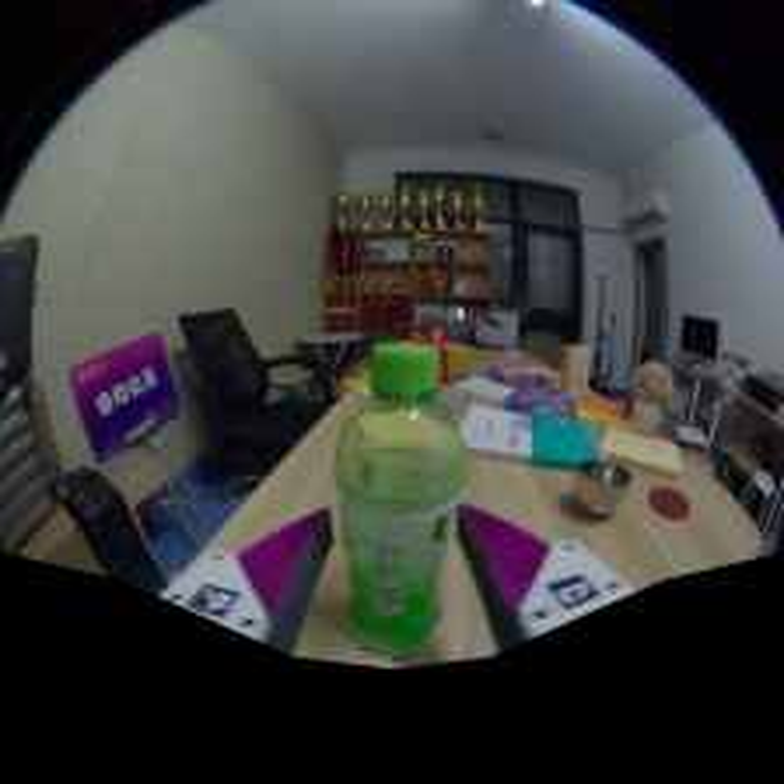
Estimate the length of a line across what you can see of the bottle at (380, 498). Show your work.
Actual span ~ 5.3 cm
Edges: (337, 498), (460, 498)
Span in pixels = 460 - 337 = 123 px
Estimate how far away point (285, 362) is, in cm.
159.9
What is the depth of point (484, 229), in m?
2.80
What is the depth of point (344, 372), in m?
2.92
